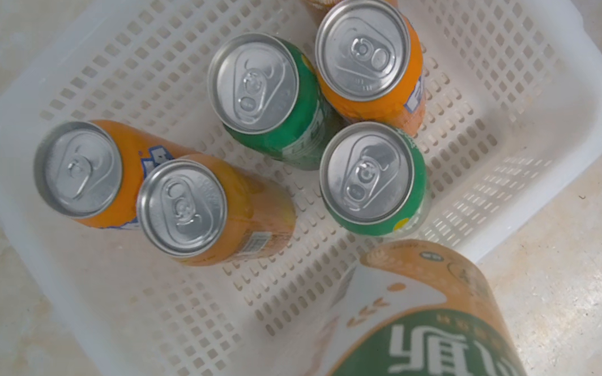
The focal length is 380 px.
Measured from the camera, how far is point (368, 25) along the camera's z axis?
213mm

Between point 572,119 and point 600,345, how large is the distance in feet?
0.63

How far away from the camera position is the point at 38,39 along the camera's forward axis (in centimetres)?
43.1

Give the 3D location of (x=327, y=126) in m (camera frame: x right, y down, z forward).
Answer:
(0.020, -0.038, 0.262)

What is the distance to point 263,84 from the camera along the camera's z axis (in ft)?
0.77

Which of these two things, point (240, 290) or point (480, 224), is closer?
point (480, 224)

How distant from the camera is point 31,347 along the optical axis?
0.42 metres

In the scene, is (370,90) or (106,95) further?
(106,95)

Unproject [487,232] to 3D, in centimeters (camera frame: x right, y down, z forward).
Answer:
(10.8, 2.4, 20.1)

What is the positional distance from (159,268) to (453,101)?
0.878 feet

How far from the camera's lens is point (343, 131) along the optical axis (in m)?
0.21

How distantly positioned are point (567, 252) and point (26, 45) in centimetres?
51.8

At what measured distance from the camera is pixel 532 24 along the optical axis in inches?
8.11

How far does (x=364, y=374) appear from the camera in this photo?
0.07 meters

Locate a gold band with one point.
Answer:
(436,275)

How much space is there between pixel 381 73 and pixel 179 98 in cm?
19.5

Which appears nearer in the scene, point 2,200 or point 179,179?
point 179,179

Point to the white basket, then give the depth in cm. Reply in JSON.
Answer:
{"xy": [598, 102], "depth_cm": 18.4}

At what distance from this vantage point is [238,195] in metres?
0.24
